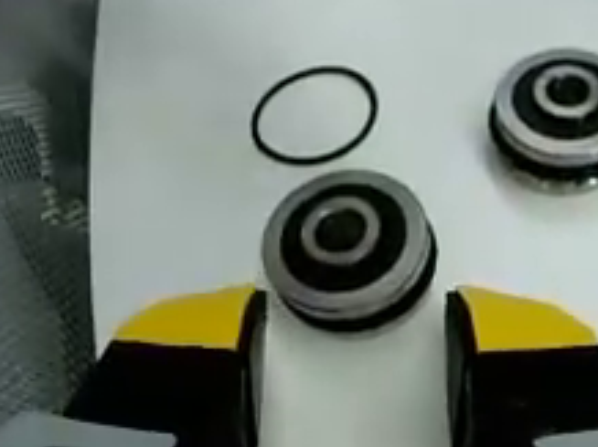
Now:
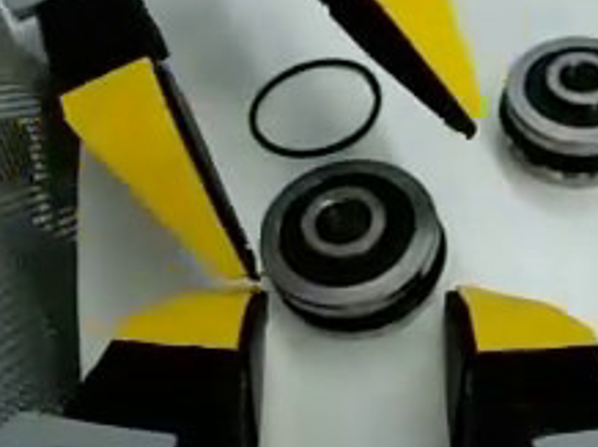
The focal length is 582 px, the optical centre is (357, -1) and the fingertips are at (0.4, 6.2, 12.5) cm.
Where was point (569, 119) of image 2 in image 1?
[555, 132]
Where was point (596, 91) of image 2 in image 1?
[581, 104]
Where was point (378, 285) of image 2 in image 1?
[373, 289]
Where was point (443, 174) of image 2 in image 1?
[434, 182]
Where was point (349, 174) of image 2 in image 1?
[346, 184]
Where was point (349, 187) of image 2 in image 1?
[346, 198]
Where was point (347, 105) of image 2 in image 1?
[344, 114]
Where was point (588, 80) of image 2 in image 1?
[574, 93]
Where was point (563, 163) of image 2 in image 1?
[551, 173]
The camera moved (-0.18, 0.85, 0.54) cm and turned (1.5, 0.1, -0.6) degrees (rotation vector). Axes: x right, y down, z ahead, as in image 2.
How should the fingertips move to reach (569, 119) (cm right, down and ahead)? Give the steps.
Same point in image 1: (555, 132)
Lens distortion: large, but it mostly cancels out here
Corrected for the turn = (555, 132) rotated by (-1.5, -0.1, 0.6) degrees = (554, 150)
Shift in y = 150 - 119 = 31 px
Pixels from centre = 150 - (-1) = 151 px
Depth = (focal length × move down - pixels from centre × move ahead) / shift = (582 × 0.85 - 151 × 0.54) / 31 = (494.7 - 81.54) / 31 = 413.16 / 31 = 13.3 cm
Right of the camera ≈ 5.2 cm
Down from the camera ≈ 2.9 cm
Offset = (right, down, depth) - fingertips = (5.2, 2.9, 13.3) - (0.4, 6.2, 12.5) = (4.8, -3.3, 0.8) cm
If I closed now, would that point be between the fingertips? no
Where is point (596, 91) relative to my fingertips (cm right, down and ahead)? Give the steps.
Same point in image 1: (581, 104)
Lens distortion: large, but it mostly cancels out here
Corrected for the turn = (581, 104) rotated by (-1.5, -0.1, 0.6) degrees = (580, 122)
Shift in y = 122 - 91 = 31 px
Pixels from centre = 122 - (-1) = 123 px
Depth = (focal length × move down - pixels from centre × move ahead) / shift = (582 × 0.85 - 123 × 0.54) / 31 = (494.7 - 66.42) / 31 = 428.28 / 31 = 13.8 cm
Right of the camera ≈ 6.1 cm
Down from the camera ≈ 2.4 cm
Offset = (right, down, depth) - fingertips = (6.1, 2.4, 13.8) - (0.4, 6.2, 12.5) = (5.7, -3.8, 1.3) cm
If I closed now, would that point be between the fingertips? no
